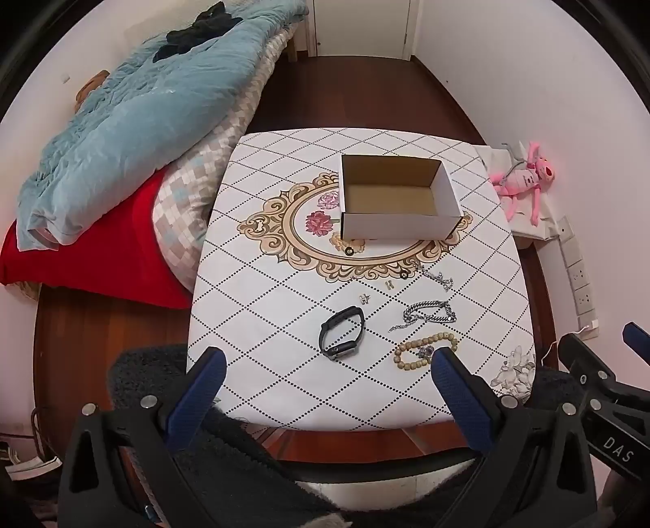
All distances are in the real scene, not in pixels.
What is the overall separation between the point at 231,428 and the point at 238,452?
0.040 metres

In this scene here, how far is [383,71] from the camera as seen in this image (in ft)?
4.704

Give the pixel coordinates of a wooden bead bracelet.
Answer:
[425, 352]

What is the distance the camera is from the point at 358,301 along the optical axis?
343mm

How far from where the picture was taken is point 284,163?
0.444 meters

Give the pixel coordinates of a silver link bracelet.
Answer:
(431, 316)

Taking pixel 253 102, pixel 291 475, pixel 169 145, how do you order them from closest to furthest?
pixel 291 475 → pixel 169 145 → pixel 253 102

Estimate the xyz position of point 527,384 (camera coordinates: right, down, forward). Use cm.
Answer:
(33.1, 17.8, 28.2)

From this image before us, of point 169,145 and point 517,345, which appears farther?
point 169,145

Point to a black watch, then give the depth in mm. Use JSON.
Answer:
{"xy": [342, 332], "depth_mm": 328}

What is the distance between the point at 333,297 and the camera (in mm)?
347

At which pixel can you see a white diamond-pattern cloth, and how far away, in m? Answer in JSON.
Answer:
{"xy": [284, 325], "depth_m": 0.333}

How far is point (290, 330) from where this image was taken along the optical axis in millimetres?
331

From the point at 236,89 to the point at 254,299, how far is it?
1.770 ft

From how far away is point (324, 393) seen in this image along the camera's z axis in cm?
29.9

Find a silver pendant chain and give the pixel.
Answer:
(438, 278)

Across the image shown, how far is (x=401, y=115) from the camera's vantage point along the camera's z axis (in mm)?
1180

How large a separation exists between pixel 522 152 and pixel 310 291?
3.326 ft

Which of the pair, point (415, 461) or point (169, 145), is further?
point (169, 145)

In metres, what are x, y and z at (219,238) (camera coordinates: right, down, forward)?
(-0.179, -0.062, 0.384)

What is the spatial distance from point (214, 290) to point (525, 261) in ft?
3.662

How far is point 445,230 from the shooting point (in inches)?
13.57

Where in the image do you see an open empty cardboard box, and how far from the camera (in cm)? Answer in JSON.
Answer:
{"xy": [396, 199], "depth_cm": 40.2}
